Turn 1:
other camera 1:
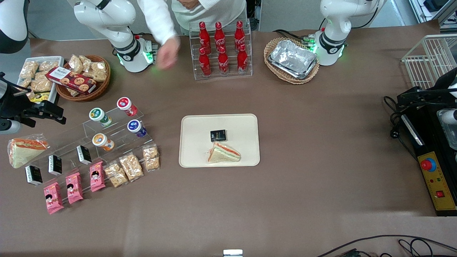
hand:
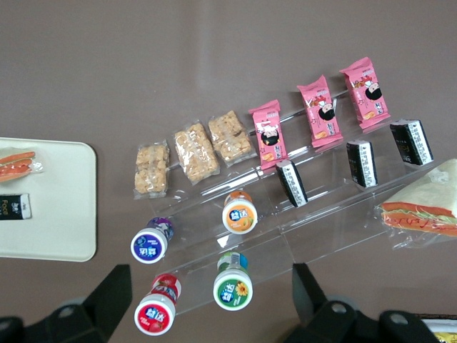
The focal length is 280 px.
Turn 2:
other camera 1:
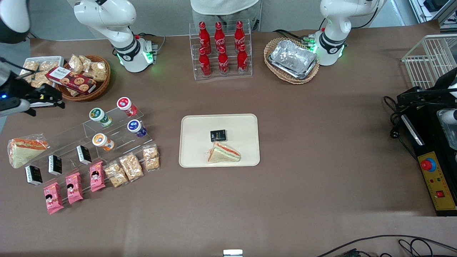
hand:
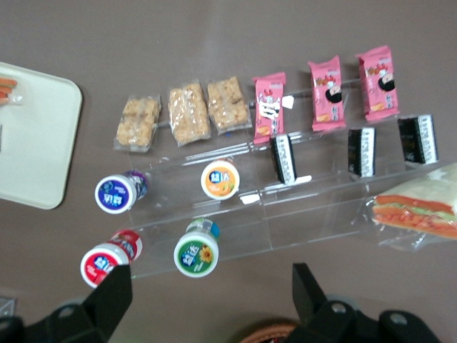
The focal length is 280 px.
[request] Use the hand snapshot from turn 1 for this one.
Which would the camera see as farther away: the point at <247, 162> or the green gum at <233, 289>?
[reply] the point at <247, 162>
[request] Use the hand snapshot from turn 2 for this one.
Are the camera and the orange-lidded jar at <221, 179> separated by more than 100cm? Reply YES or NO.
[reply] NO
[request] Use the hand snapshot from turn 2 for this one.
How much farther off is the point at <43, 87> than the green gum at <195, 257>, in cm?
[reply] approx. 20.5cm
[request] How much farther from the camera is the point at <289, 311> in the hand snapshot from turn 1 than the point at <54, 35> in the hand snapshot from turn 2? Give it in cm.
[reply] 9.7cm
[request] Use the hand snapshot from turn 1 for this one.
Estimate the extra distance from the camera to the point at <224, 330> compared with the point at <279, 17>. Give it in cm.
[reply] approx. 8.4cm
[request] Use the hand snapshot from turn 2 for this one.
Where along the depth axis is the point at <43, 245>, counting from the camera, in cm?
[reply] approx. 57.9cm
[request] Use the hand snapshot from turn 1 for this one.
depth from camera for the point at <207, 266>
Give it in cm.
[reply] approx. 61.9cm
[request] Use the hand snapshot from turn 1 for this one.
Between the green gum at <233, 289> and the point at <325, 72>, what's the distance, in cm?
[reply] approx. 45.5cm
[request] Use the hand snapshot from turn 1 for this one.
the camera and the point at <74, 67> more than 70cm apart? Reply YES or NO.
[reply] NO
